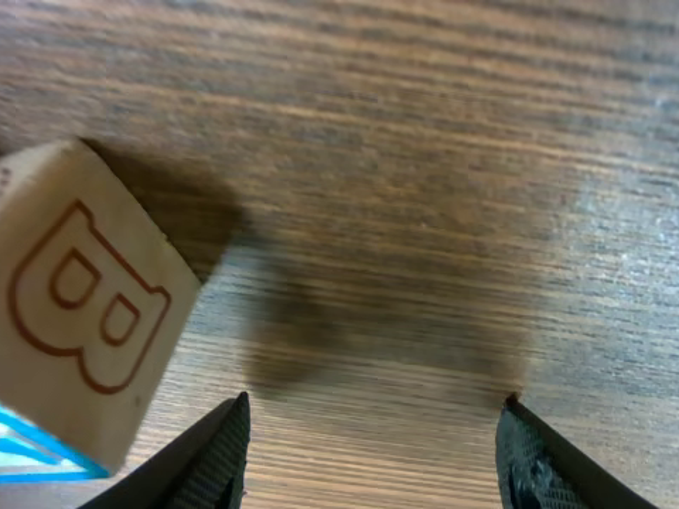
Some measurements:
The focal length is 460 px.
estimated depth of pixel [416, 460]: 11.6 cm
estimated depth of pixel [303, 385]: 9.6 cm
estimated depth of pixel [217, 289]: 7.7 cm
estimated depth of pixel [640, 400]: 8.4 cm
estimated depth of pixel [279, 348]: 8.7 cm
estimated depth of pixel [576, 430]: 9.5 cm
